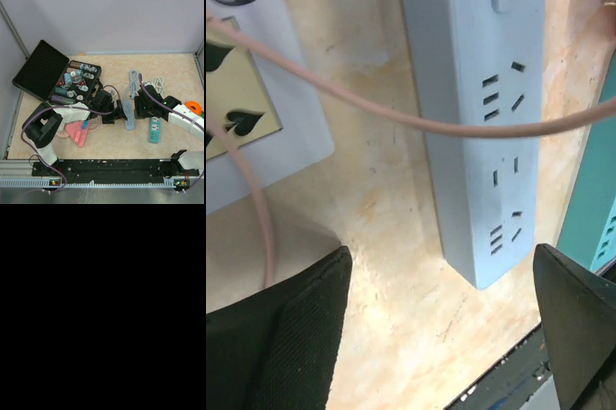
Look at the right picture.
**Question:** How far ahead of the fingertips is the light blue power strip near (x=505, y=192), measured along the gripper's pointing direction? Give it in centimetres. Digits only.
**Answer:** 2.7

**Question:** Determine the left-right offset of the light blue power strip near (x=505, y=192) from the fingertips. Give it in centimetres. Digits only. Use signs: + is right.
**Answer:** +2.7

